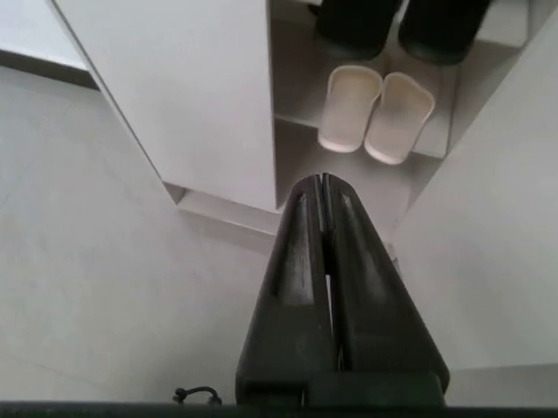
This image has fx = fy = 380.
Prompt: I want to know how far the white slippers at column 376, row 110 is from the camera.
Response: approximately 66.1 cm

Prompt: Relative to the camera, is the spot at pixel column 247, row 282 nearer than the spot at pixel column 81, row 139? Write 1 for yes and 0 for no.
Response: 1

Prompt: Estimate the distance that separates the spot at pixel column 156, row 201 and the white slippers at column 376, row 110.
Response: approximately 63.3 cm

Prompt: how far is it the spot at pixel column 193, row 182 to the spot at pixel column 247, row 282
Response: approximately 27.2 cm

